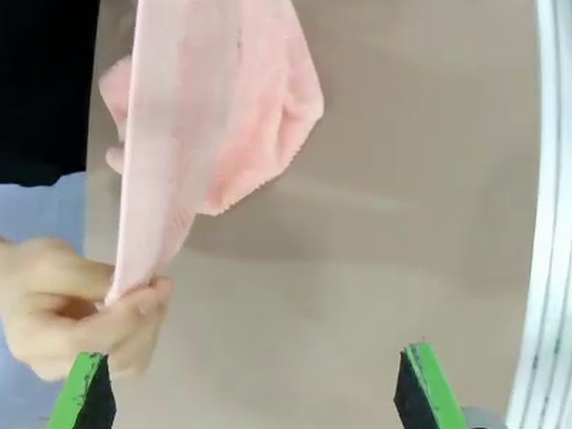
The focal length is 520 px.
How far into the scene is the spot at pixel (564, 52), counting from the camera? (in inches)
25.8 inches
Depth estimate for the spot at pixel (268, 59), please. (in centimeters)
57.6 centimeters
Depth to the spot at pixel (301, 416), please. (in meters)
0.638 meters
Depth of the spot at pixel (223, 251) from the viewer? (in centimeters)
65.7 centimeters
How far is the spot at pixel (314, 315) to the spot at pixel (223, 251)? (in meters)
0.142 meters
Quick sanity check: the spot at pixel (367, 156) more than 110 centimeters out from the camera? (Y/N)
N
